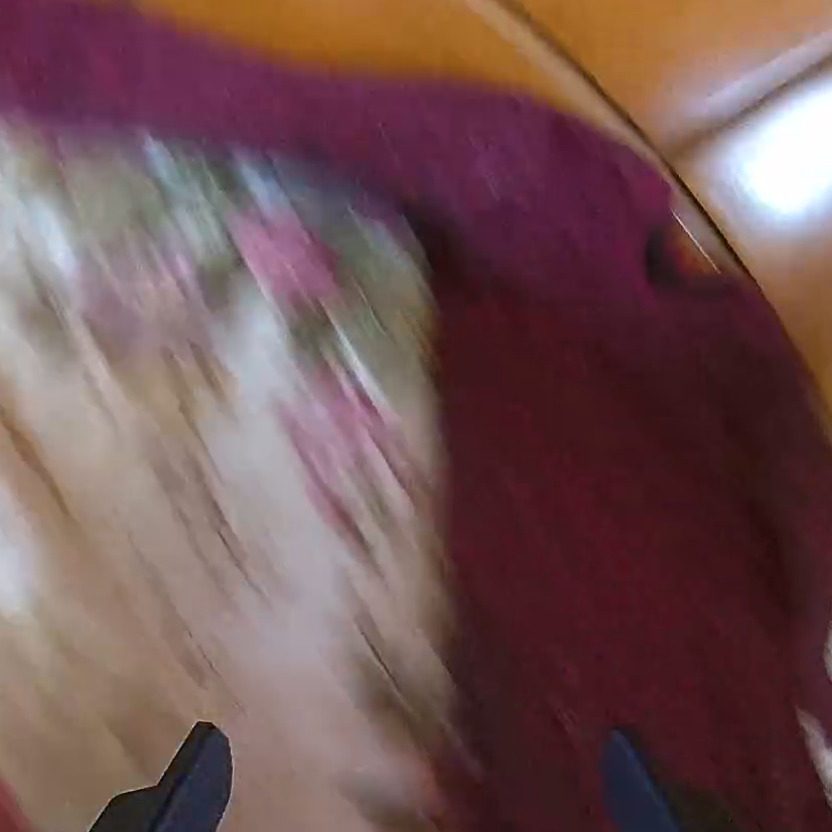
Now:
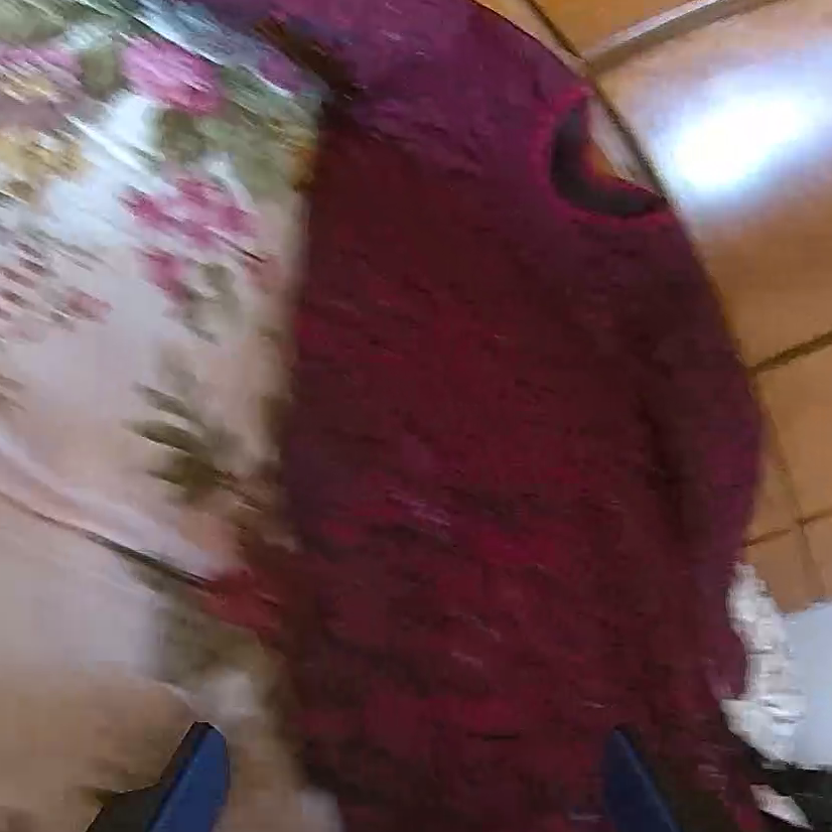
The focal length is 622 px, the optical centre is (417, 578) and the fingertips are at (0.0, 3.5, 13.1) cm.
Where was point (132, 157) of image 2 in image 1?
[267, 357]
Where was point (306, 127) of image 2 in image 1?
[416, 284]
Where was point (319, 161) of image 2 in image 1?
[434, 322]
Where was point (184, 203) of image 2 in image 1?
[324, 400]
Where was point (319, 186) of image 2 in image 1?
[437, 344]
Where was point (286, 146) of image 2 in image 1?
[402, 312]
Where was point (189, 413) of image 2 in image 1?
[367, 643]
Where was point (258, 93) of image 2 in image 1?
[365, 255]
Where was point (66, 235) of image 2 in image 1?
[230, 470]
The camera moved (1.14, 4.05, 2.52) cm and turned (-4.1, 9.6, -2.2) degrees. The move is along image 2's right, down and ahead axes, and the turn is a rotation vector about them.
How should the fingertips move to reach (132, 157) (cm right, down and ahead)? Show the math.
Match in image 1: (267, 357)
Lens distortion: too large to triangulate
Depth ≈ 13.5 cm
Right of the camera ≈ -8.2 cm
Down from the camera ≈ -12.2 cm
Offset = (right, down, depth) - fingertips = (-8.2, -12.2, 13.5) - (0.0, 3.5, 13.1) = (-8.2, -15.7, 0.4) cm
Between the fingers? no
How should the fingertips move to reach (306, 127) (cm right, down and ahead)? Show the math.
Match in image 1: (416, 284)
Lens distortion: too large to triangulate
Depth ≈ 21.4 cm
Right of the camera ≈ -4.8 cm
Down from the camera ≈ -19.5 cm
Offset = (right, down, depth) - fingertips = (-4.8, -19.5, 21.4) - (0.0, 3.5, 13.1) = (-4.8, -23.0, 8.3) cm
Between the fingers? no
